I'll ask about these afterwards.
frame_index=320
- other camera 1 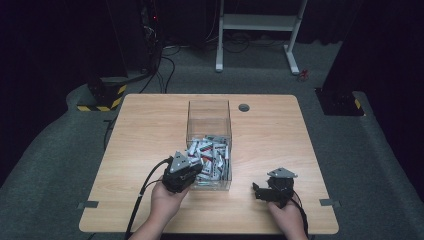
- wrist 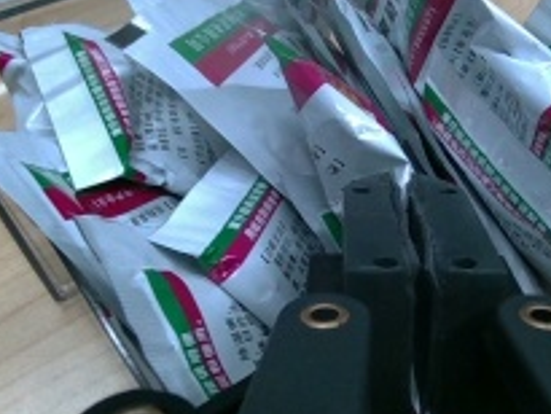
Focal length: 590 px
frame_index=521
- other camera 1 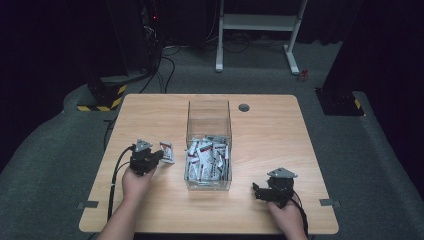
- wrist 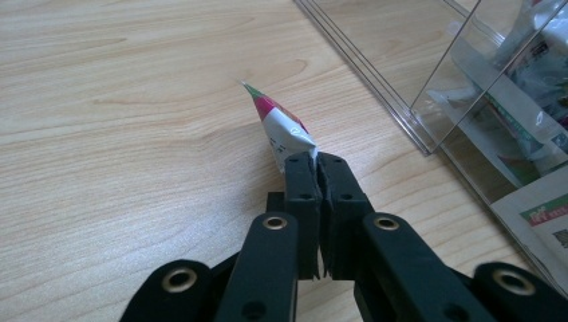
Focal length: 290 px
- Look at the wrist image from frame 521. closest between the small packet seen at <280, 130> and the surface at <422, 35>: small packet seen at <280, 130>
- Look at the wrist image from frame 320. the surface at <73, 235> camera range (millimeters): 102
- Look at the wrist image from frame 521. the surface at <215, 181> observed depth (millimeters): 151
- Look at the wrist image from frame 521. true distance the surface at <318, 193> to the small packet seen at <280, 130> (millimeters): 48
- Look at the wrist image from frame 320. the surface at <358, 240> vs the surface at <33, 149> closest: surface at <358, 240>
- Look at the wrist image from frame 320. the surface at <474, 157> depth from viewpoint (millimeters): 130
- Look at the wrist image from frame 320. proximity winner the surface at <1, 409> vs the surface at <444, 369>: surface at <444, 369>
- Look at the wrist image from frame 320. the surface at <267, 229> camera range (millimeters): 119
